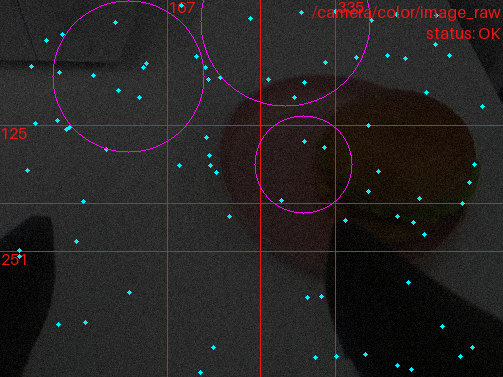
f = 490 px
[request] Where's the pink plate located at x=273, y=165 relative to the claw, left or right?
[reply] Right, no doubt.
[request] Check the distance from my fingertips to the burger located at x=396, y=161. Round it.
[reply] Roughly 0.25 m.
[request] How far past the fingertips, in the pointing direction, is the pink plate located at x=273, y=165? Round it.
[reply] 0.29 m ahead.
